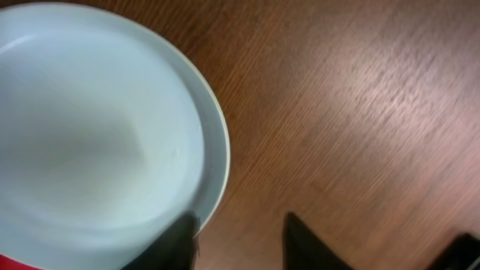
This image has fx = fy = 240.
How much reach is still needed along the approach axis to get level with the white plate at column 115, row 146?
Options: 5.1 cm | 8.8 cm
8.8 cm
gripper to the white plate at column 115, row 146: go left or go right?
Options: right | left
left
